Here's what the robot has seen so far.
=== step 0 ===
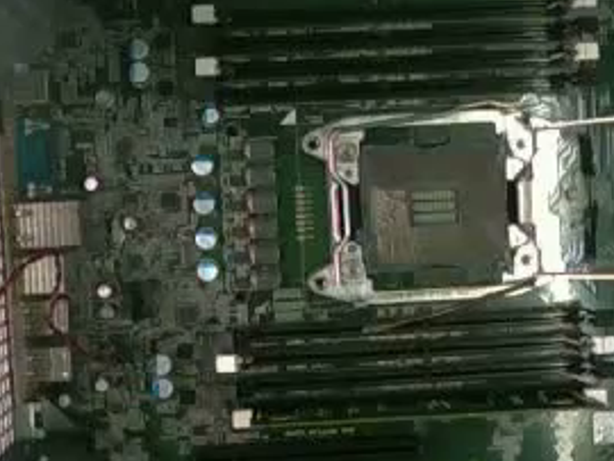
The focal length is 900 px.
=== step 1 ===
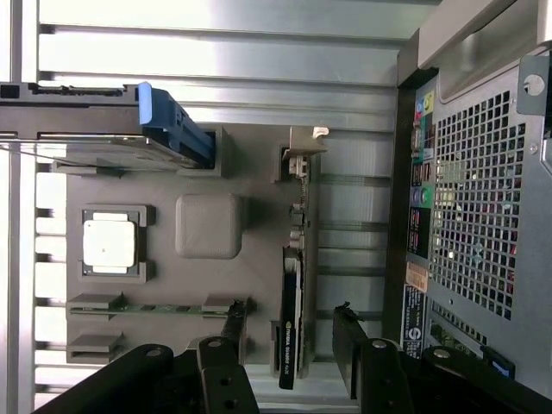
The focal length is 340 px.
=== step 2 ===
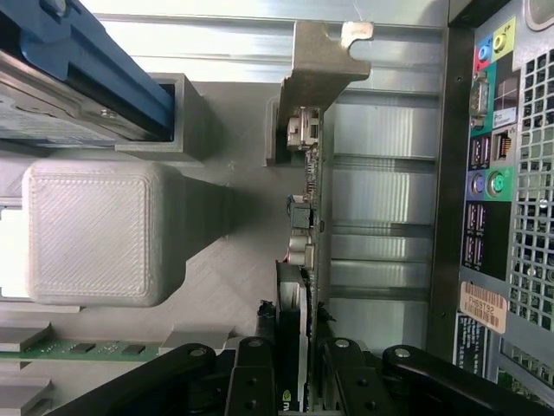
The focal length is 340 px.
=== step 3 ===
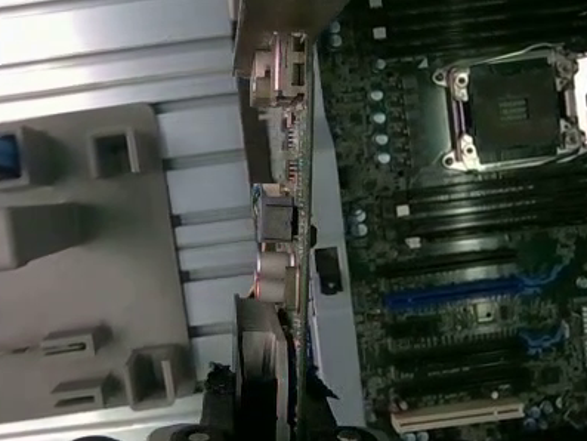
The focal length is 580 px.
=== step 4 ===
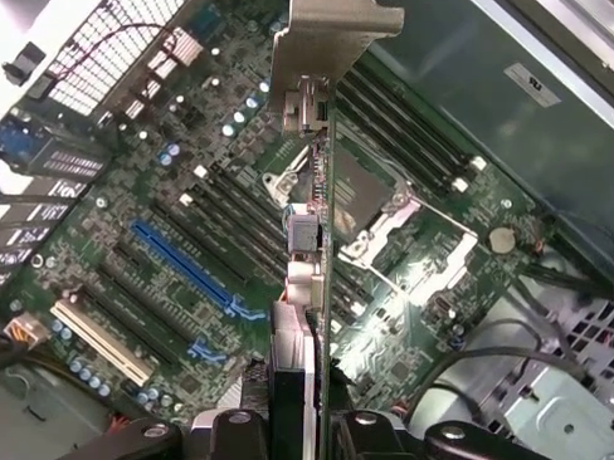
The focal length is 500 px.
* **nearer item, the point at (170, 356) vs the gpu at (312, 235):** The gpu at (312, 235)
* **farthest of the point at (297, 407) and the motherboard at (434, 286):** The motherboard at (434, 286)
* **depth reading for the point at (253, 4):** 0.358m
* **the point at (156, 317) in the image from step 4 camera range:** 0.353m
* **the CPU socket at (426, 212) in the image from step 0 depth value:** 0.361m
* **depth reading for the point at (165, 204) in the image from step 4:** 0.357m
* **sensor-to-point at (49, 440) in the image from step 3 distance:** 0.401m
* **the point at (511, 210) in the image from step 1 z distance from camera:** 0.160m
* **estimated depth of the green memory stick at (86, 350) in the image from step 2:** 0.192m
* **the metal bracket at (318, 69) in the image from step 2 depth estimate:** 0.080m
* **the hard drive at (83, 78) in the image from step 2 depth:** 0.094m
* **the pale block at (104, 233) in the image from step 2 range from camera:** 0.063m
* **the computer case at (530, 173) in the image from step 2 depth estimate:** 0.144m
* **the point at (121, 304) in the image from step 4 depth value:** 0.357m
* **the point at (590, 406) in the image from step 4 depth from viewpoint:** 0.306m
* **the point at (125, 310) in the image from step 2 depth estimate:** 0.206m
